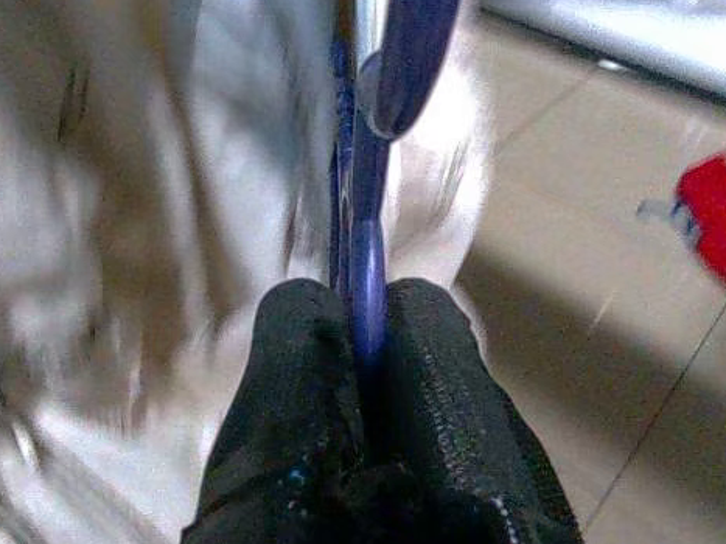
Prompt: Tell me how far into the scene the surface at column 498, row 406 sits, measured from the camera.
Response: roughly 6.7 centimetres

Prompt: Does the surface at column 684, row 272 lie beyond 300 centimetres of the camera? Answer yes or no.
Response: no

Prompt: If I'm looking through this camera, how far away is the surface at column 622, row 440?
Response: roughly 91.2 centimetres

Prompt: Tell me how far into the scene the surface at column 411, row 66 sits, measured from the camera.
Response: roughly 6.2 centimetres

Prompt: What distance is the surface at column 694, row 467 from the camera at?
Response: roughly 90.1 centimetres

